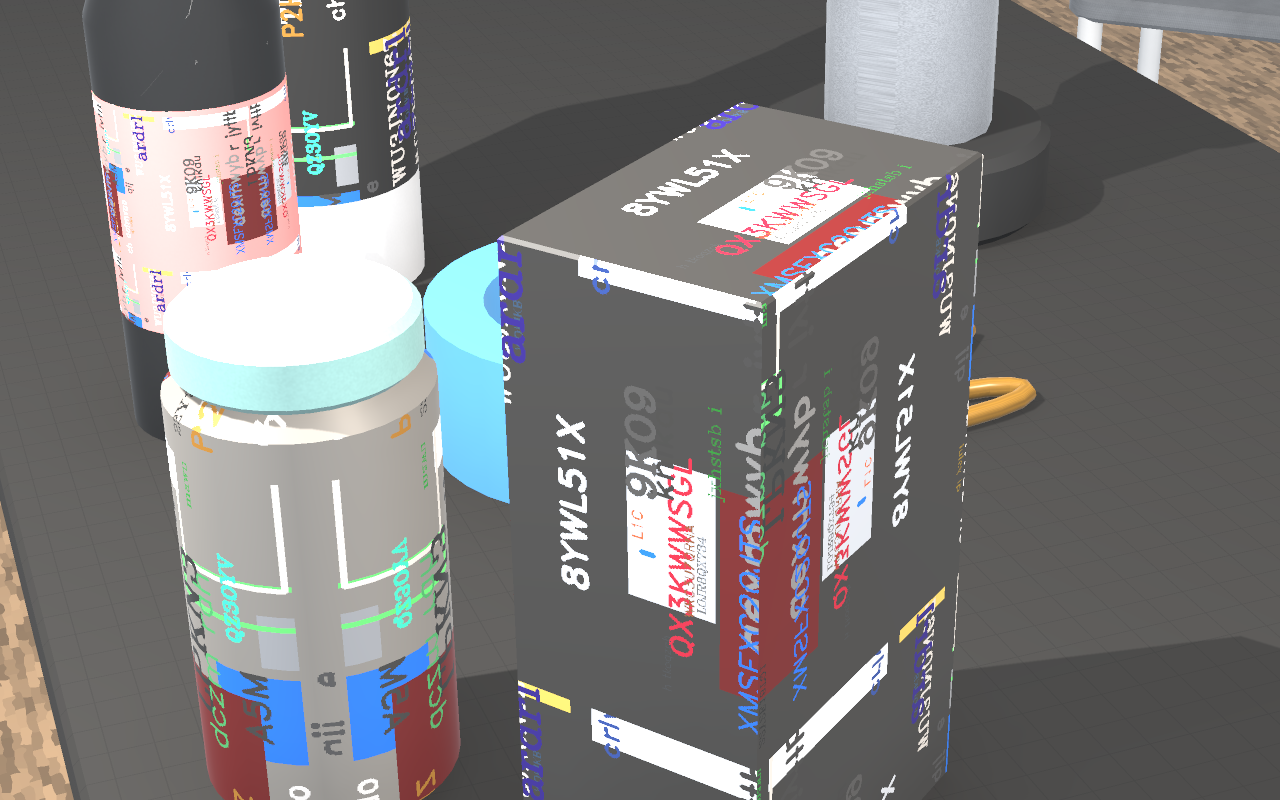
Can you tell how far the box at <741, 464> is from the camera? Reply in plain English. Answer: Approximately 17.5 in.
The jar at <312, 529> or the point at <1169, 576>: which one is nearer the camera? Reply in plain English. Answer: It looks like the jar at <312, 529> is nearer.
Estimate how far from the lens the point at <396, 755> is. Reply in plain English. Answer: 21.4 in or so.
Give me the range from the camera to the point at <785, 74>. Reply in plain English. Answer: Its depth is about 41.3 in.
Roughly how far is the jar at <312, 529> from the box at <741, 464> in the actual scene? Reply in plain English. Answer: approx 4.5 in
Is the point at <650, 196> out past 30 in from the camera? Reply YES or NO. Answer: NO
